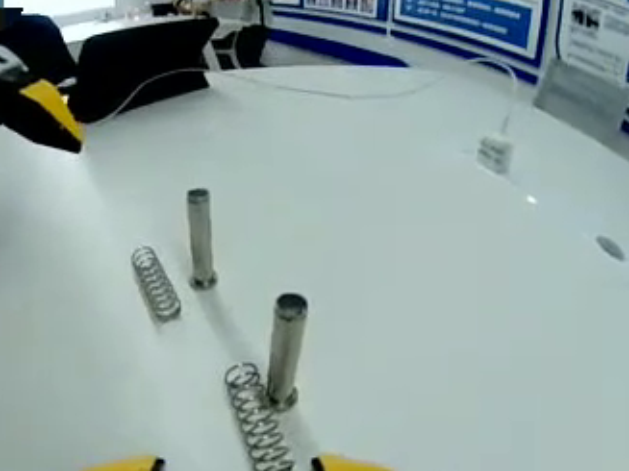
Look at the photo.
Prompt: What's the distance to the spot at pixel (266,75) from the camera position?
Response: Looks like 70.6 cm.

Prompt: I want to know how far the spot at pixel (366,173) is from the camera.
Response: 37.2 cm, roughly.

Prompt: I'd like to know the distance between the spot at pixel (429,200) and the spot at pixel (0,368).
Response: 33.4 cm

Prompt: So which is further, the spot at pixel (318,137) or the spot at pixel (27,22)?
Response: The spot at pixel (27,22) is further.

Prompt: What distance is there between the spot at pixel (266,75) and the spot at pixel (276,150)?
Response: Around 37.9 cm.

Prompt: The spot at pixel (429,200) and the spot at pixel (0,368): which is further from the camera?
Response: The spot at pixel (429,200), I'd say.

